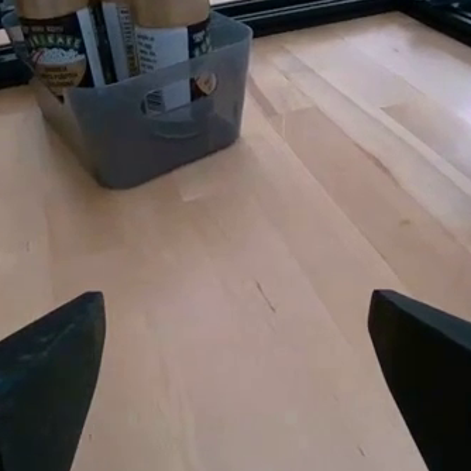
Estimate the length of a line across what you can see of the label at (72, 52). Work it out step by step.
Real span ≈ 5.1 cm
Edges: (31, 61), (96, 48)
Apparent span = √((96 - 31)² + (61 - 48)²) = 66 px
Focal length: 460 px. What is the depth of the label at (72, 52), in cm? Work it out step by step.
Distance = focal length × real span / apparent span = 460 × 5.1 / 66 = 35.5 cm
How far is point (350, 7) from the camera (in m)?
0.530
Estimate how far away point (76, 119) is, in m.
0.293
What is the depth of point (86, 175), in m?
0.351
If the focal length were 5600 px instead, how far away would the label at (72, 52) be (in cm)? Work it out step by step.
Distance = focal length × real span / apparent span = 5600 × 5.1 / 66 = 432.7 cm
